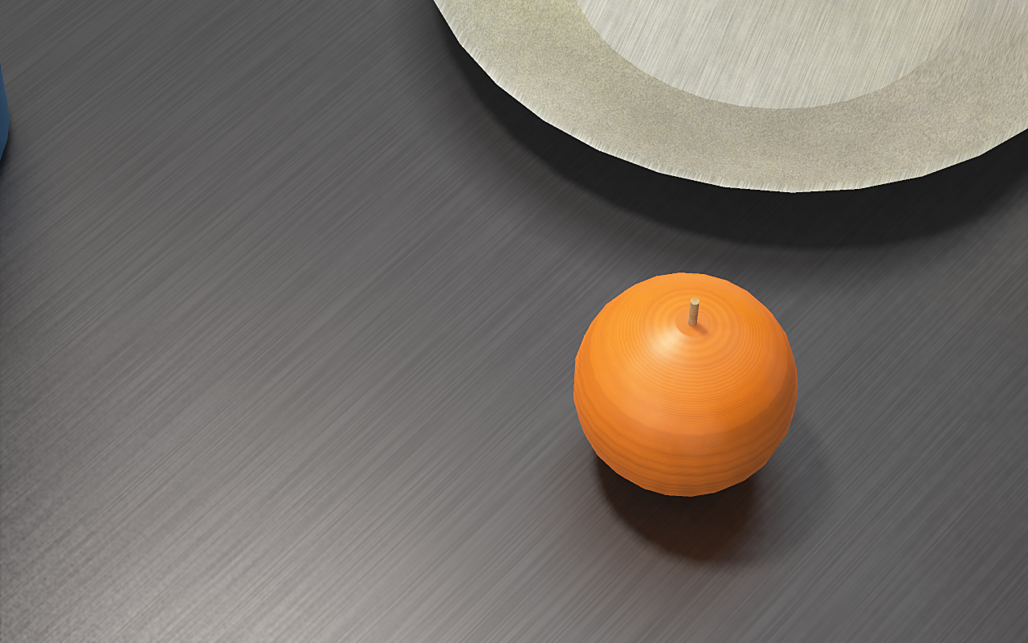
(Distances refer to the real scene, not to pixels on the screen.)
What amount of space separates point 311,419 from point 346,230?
2.83 inches

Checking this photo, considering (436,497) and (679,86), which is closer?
(436,497)

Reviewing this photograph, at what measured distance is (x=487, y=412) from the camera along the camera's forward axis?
835 mm

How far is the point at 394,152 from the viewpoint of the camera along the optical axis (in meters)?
0.894

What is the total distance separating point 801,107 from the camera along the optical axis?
0.903 metres

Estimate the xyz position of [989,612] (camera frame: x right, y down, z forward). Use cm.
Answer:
(13.5, 8.2, 79.7)

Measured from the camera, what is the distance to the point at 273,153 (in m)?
0.892

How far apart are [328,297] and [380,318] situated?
18mm

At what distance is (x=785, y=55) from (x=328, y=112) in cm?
14.9

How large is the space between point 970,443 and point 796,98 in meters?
0.138

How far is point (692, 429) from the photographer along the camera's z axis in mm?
776

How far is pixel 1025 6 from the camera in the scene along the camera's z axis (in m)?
0.922

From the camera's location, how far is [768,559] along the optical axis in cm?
80.6

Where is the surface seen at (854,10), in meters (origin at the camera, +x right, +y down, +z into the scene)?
(0.112, -0.102, 0.928)

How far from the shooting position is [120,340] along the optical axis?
848 millimetres

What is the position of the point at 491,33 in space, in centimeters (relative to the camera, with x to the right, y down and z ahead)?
(-0.7, -9.2, 89.9)

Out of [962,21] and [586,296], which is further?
[962,21]

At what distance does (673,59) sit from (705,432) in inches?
7.06

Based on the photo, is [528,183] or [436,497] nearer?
[436,497]

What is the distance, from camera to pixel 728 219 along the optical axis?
0.880 m

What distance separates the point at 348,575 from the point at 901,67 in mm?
258
